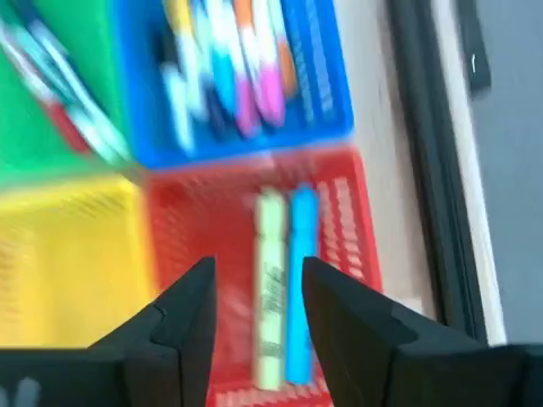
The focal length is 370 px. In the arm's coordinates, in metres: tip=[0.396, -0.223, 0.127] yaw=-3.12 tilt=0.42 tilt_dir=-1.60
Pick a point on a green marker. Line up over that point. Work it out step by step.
Green marker: at (272, 214)
Where the gripper would land: (236, 245)
Gap right in the image ≈ 0.020 m
Gap up in the image ≈ 0.021 m
Image right, in the arm's axes = (cos(yaw), sin(yaw)) = (cos(-3.12), sin(-3.12)) = (-1.000, -0.022)
Image up, in the arm's axes = (-sin(yaw), cos(yaw)) = (0.022, -1.000)
Move = gap right × image right + gap up × image up = 0.020 × (-1.000, -0.022) + 0.021 × (0.022, -1.000) = (-0.020, -0.021) m
New position = tip + move = (0.396, -0.223) + (-0.020, -0.021) = (0.376, -0.244) m
Length of the move = √((-0.020)² + (-0.021)²) = 0.029 m
Lined up before moving (within 0.02 m)? 0.029 ≥ 0.02, so no
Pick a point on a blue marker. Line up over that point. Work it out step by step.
Blue marker: at (304, 201)
Where the gripper would land: (236, 245)
Gap right in the image ≈ 0.040 m
Gap up in the image ≈ 0.027 m
Image right, in the arm's axes = (cos(yaw), sin(yaw)) = (cos(-3.12), sin(-3.12)) = (-1.000, -0.022)
Image up, in the arm's axes = (-sin(yaw), cos(yaw)) = (0.022, -1.000)
Move = gap right × image right + gap up × image up = 0.040 × (-1.000, -0.022) + 0.027 × (0.022, -1.000) = (-0.039, -0.028) m
New position = tip + move = (0.396, -0.223) + (-0.039, -0.028) = (0.357, -0.251) m
Length of the move = √((-0.039)² + (-0.028)²) = 0.048 m
Lined up before moving (within 0.02 m)? 0.048 ≥ 0.02, so no
